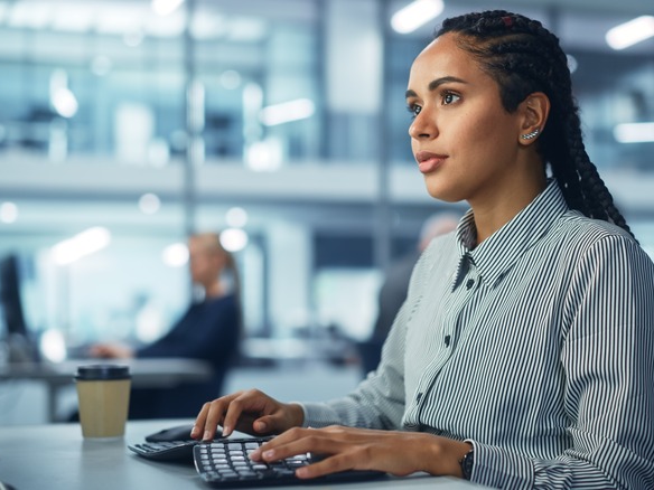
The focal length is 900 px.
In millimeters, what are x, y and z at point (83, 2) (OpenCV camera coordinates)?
(-1488, -1481, 5523)

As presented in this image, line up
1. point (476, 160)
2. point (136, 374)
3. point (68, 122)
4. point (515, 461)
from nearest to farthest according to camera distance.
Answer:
point (515, 461) → point (476, 160) → point (136, 374) → point (68, 122)

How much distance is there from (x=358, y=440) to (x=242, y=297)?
10.5ft

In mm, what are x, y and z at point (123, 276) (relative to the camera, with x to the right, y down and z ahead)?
(-1221, 192, 5430)

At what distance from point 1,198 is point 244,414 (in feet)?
14.2

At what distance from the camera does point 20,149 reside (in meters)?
5.29

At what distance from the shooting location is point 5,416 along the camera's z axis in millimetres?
5062

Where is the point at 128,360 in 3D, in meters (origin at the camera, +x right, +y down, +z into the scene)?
(-0.83, 0.48, 3.77)

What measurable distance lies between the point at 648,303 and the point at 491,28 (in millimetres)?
503

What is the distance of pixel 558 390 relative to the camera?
1.20 metres

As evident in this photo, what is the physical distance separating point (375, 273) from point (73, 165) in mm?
1979

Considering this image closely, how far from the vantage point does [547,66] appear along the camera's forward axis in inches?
55.6

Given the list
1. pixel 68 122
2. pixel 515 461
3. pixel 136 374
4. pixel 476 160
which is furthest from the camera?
pixel 68 122

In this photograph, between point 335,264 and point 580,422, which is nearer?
point 580,422

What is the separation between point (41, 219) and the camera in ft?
17.7

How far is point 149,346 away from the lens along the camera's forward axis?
4061 millimetres

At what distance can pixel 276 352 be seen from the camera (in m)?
5.57

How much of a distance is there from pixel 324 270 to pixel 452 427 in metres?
4.59

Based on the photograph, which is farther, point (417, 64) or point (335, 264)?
point (335, 264)

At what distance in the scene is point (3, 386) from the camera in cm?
513

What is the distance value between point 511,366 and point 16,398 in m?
4.40

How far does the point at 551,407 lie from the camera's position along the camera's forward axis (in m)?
1.20

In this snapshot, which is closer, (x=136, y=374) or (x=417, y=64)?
(x=417, y=64)
